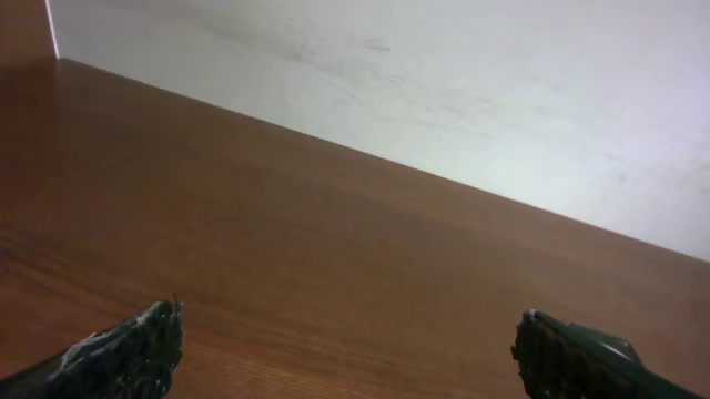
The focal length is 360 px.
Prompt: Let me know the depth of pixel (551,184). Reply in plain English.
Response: The estimated depth of pixel (551,184) from the camera is 619 mm.

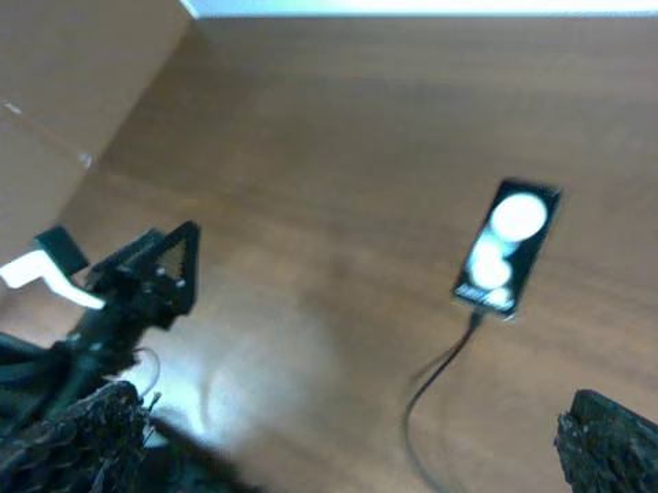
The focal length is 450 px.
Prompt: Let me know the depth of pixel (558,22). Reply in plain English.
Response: The estimated depth of pixel (558,22) from the camera is 603 mm.

